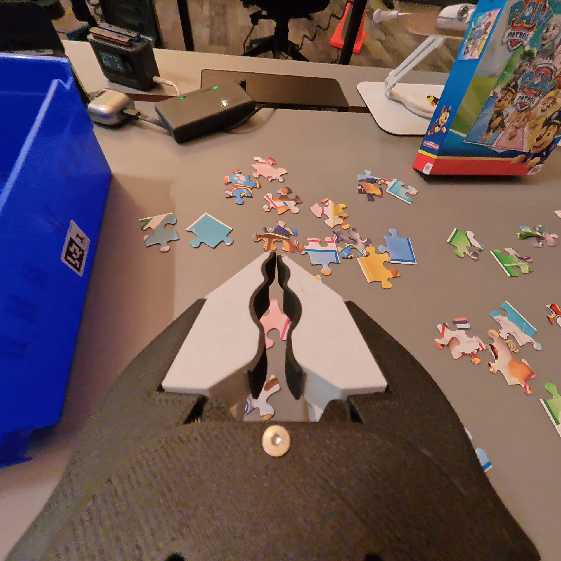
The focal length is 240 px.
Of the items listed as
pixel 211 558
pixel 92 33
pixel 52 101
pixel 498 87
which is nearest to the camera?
pixel 211 558

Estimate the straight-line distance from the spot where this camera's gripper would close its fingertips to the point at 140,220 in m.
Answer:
0.19

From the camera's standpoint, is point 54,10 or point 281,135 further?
point 54,10

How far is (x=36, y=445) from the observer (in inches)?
6.34

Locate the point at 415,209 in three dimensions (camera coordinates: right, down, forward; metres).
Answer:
(0.180, -0.095, 0.314)

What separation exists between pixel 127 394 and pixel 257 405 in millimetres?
144

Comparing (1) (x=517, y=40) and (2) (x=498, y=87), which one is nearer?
(1) (x=517, y=40)

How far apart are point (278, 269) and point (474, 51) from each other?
0.35 metres

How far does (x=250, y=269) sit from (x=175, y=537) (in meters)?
0.09

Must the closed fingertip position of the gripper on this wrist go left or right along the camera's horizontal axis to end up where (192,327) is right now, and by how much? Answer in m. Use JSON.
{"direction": "left", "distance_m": 0.031}

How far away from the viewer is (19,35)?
28.0 cm

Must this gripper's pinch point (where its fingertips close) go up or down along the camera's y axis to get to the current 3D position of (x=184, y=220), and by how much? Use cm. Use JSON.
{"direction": "up", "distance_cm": 5.2}

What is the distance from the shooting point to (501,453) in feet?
0.62

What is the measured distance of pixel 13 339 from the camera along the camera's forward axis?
0.431 ft

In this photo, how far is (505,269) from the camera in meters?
0.28

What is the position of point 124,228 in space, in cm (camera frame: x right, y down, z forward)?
(-16.6, -5.6, 25.0)

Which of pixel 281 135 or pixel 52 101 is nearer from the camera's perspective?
pixel 52 101

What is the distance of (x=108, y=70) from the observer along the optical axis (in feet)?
1.16

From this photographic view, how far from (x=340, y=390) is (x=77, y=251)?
242mm

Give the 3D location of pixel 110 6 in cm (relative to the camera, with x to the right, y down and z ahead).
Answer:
(-24.2, -39.1, 33.6)

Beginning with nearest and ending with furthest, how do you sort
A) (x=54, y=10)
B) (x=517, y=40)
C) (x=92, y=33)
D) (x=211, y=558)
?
1. (x=211, y=558)
2. (x=517, y=40)
3. (x=92, y=33)
4. (x=54, y=10)

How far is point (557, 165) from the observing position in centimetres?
40.0

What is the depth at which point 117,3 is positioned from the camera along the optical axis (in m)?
0.33

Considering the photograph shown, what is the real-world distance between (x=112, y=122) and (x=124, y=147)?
1.70 inches

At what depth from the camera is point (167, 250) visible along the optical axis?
0.797 feet

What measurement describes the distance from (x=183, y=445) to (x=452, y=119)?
1.319 feet

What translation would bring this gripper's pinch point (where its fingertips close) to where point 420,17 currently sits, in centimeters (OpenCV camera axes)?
(16.1, -28.8, 11.7)
